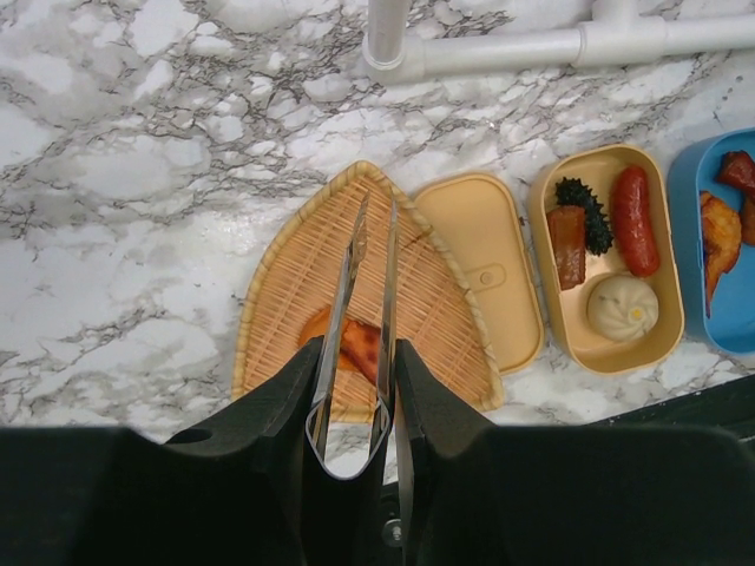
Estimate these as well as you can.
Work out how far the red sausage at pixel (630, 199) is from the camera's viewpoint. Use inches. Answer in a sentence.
Measured from the camera, the red sausage at pixel (630, 199) is 15.1 in away.
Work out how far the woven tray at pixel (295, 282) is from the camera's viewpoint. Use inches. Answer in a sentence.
Measured from the camera, the woven tray at pixel (295, 282) is 15.9 in away.
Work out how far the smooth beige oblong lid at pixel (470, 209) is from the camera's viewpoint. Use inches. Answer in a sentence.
Measured from the camera, the smooth beige oblong lid at pixel (470, 209) is 15.9 in away.
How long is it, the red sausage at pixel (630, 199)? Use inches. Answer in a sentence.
The longest measurement of the red sausage at pixel (630, 199) is around 3.6 in.
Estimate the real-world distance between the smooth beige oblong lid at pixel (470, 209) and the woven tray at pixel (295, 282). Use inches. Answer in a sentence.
A string stretched from the smooth beige oblong lid at pixel (470, 209) to the woven tray at pixel (295, 282) would measure 6.5 in.
